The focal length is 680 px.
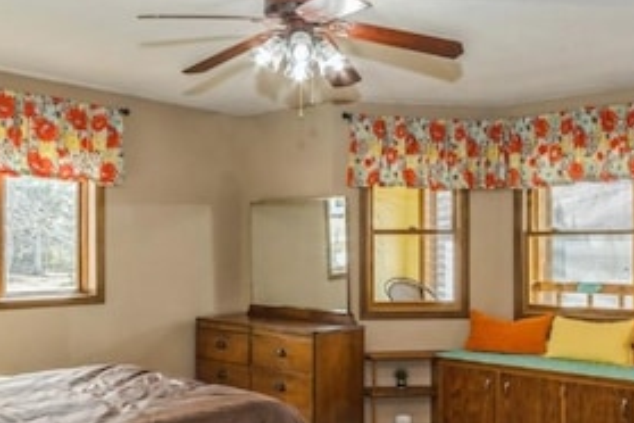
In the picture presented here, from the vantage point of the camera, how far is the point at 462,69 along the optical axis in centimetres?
408

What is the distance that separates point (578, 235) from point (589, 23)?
184 centimetres

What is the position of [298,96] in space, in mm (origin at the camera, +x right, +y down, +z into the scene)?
(-104, -778, 4756)

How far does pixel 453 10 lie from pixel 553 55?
3.19ft

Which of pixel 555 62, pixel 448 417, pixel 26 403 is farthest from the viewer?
pixel 448 417

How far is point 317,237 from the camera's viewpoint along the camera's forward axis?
195 inches

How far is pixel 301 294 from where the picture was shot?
16.5ft

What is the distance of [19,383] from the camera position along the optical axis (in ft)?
10.9

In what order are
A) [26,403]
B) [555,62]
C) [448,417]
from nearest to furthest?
[26,403] → [555,62] → [448,417]

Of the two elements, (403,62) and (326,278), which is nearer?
(403,62)

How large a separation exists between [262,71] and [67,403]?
7.43 feet

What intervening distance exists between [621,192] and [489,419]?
180 centimetres

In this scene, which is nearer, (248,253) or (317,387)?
(317,387)

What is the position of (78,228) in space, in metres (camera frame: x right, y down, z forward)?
(-1.58, 0.13, 4.73)

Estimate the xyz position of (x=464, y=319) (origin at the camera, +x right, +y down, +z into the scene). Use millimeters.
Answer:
(1111, 807, 4923)

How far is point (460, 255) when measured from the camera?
4.97 meters

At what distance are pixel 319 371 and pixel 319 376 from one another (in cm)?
3

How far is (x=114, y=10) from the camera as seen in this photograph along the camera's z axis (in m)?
3.24

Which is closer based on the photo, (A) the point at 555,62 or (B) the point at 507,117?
(A) the point at 555,62

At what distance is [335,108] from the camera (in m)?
4.90

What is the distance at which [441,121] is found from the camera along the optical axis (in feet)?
16.2

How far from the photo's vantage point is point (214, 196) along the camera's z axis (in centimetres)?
534

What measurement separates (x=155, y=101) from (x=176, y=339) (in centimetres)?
173
